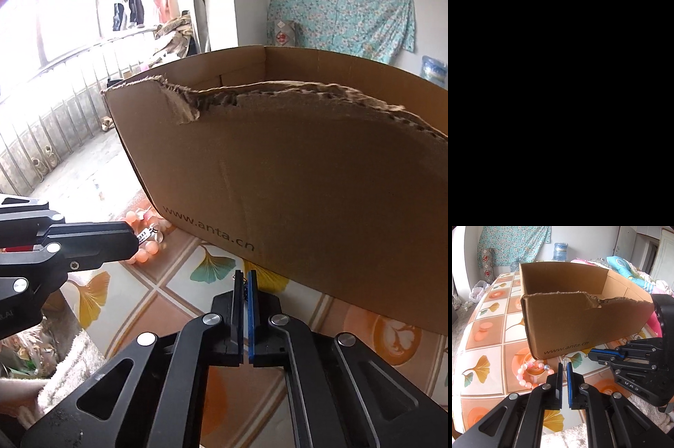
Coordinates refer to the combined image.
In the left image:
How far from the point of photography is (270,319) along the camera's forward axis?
7.3 centimetres

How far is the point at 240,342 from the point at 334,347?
34 mm

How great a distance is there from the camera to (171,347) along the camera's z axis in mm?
66

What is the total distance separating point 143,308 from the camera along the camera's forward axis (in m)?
0.13

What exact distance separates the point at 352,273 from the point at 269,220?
4.7 centimetres

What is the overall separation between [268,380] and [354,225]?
0.291 ft

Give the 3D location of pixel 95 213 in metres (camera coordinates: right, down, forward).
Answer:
(-0.139, -0.012, 0.198)

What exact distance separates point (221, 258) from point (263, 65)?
23.0 centimetres

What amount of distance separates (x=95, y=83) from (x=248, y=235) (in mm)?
2498

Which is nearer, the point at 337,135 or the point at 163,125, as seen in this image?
the point at 337,135

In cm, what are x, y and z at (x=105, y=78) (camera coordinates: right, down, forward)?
(-132.5, -154.3, 160.7)

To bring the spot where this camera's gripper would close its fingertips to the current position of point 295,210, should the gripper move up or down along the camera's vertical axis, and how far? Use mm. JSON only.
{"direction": "up", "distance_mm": 43}

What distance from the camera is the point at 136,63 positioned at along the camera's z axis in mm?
1764

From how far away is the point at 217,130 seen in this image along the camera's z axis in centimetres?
6.9

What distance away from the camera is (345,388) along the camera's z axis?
4.1cm

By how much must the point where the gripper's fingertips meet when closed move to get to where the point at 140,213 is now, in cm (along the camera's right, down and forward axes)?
(-9.3, -4.8, 5.5)

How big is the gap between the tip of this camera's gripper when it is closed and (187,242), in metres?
0.06

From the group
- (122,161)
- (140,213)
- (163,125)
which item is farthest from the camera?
(122,161)

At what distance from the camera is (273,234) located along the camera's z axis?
3.82 inches

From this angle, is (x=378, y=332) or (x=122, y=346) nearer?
(x=378, y=332)

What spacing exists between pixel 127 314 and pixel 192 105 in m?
0.13

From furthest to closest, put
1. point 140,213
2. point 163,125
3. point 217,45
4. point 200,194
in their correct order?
point 217,45 > point 140,213 > point 200,194 > point 163,125

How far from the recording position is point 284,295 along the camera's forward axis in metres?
0.12

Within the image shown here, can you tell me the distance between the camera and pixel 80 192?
0.23 meters

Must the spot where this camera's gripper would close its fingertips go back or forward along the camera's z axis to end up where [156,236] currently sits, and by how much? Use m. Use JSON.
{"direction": "forward", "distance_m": 0.035}

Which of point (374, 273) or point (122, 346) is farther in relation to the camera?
point (122, 346)

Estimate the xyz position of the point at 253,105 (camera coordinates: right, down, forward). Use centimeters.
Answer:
(0.8, -3.4, 5.4)
